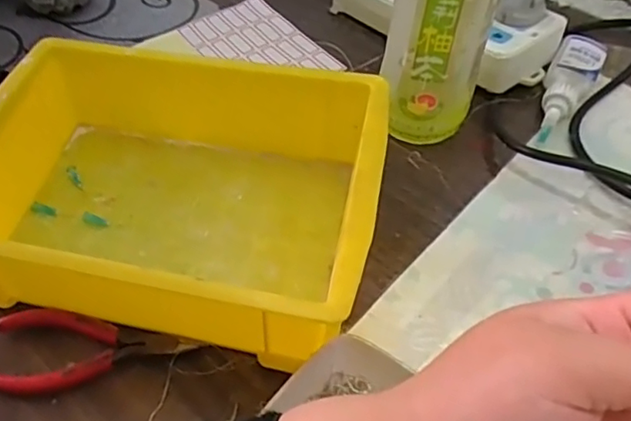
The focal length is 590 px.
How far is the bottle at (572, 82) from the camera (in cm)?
43.8
